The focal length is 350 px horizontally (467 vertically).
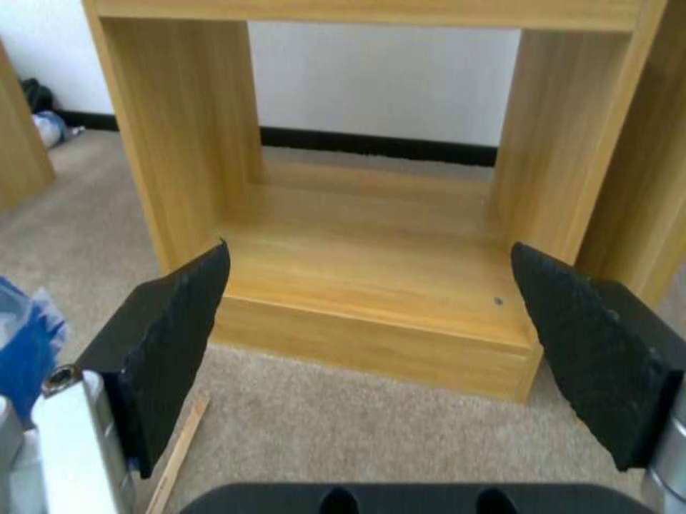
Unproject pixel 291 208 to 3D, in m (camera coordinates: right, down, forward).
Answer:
(-0.110, -0.075, 0.723)

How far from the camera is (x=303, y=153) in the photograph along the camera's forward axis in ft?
3.611

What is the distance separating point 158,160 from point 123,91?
0.301 ft

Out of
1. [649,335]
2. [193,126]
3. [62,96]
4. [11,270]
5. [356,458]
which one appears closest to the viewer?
[649,335]

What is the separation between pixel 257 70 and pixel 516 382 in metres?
0.946

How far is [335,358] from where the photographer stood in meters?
0.570

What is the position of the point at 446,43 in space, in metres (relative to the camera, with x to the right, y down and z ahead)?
(0.275, -0.431, 0.929)

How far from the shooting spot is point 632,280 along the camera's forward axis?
40.2 cm

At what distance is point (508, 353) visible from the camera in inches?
19.36

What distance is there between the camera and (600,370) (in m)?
0.084

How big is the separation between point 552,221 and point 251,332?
0.465m

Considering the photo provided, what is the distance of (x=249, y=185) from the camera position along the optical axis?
31.20 inches

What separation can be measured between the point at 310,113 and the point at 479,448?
0.858 meters

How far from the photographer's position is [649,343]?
0.073 metres

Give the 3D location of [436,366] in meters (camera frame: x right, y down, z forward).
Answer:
(0.140, 0.126, 0.531)

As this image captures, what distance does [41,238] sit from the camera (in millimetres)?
848

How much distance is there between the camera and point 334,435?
0.510 metres

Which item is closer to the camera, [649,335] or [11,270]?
[649,335]

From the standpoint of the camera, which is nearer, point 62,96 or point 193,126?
point 193,126

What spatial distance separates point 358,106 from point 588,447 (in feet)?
2.748

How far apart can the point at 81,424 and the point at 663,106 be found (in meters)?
0.506

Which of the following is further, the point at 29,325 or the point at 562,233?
the point at 562,233

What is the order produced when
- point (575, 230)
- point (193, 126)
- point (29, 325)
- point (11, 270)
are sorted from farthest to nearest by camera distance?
1. point (11, 270)
2. point (193, 126)
3. point (575, 230)
4. point (29, 325)
